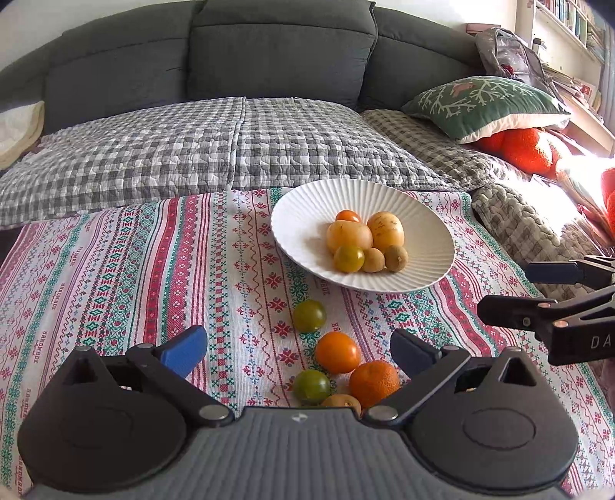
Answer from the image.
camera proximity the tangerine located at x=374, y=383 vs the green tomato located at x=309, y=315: The tangerine
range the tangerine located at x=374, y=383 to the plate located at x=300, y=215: 215 mm
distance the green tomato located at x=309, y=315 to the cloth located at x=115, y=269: 229 mm
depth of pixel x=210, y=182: 395 mm
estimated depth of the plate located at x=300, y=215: 340 mm
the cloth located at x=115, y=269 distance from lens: 284 mm
